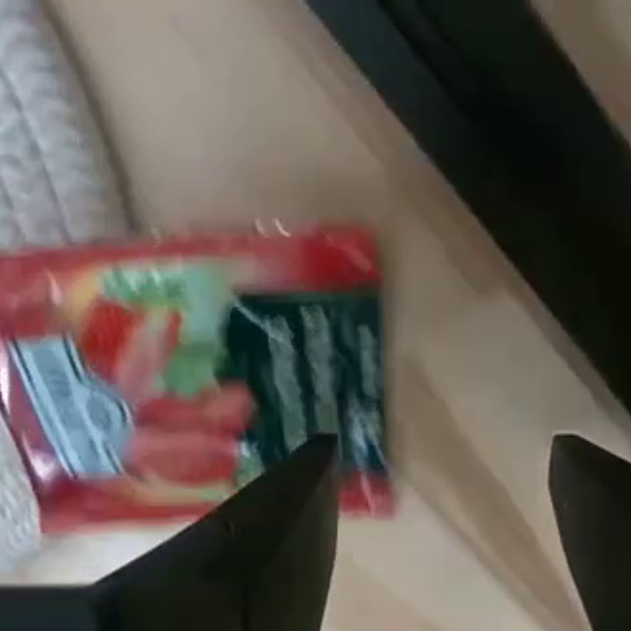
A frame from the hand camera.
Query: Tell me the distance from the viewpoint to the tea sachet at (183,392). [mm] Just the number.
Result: 112
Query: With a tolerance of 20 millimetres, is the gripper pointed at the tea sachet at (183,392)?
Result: no
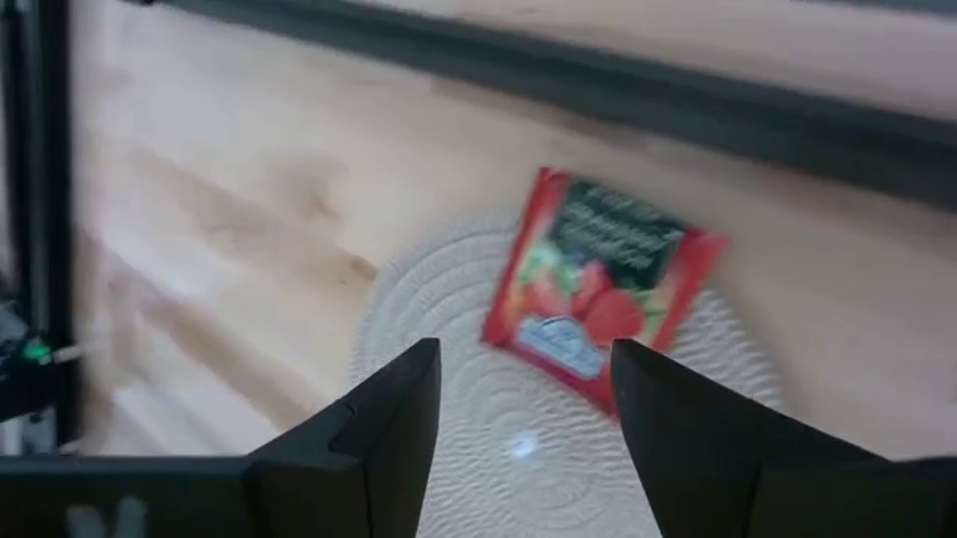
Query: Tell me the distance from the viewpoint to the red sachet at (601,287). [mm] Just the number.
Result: 169
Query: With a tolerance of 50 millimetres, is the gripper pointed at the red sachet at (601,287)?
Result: yes
